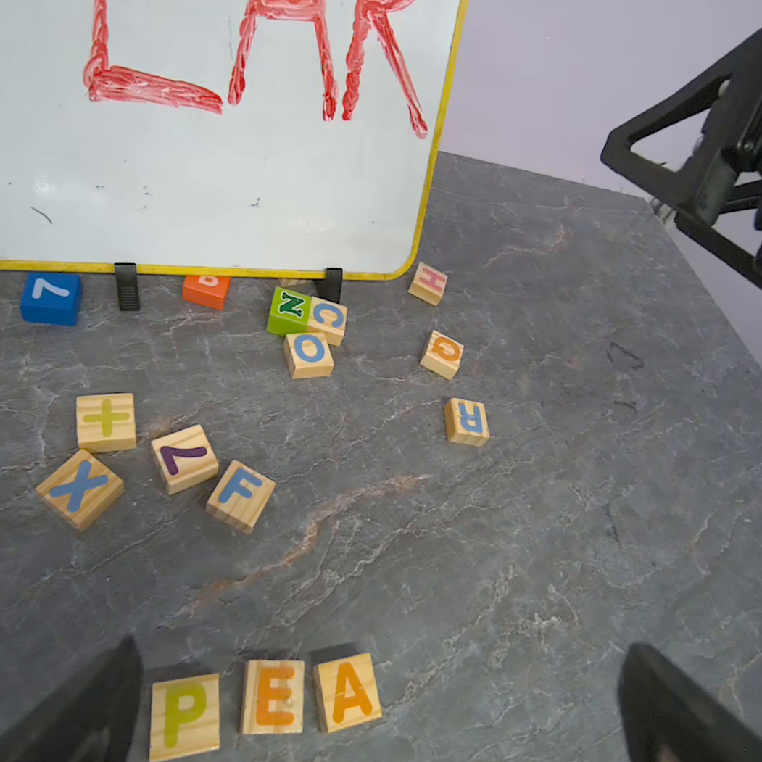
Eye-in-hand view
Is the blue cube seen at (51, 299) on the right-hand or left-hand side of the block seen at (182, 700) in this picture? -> Left.
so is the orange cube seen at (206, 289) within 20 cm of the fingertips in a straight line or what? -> No.
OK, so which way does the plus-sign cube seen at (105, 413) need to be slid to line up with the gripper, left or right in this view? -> Right.
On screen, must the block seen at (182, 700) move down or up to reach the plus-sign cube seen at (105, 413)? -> Up.
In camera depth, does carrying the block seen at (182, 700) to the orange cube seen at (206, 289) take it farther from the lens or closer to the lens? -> Farther.
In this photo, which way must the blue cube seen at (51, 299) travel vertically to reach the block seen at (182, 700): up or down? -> Down.
